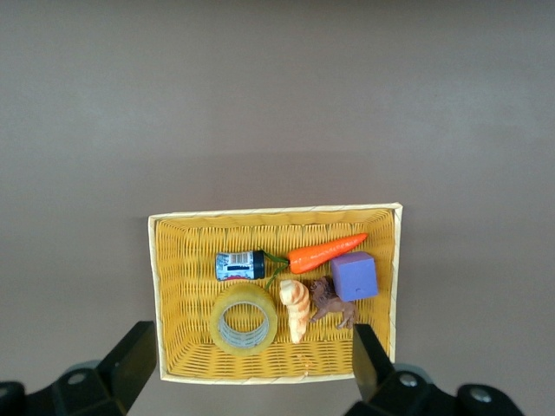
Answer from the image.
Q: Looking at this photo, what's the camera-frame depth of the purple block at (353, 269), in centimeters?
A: 53 cm
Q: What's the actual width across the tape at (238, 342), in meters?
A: 0.11 m
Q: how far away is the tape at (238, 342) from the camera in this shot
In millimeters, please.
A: 561 mm
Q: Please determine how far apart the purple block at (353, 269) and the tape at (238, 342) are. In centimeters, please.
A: 23 cm
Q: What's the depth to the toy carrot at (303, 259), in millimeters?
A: 553 mm
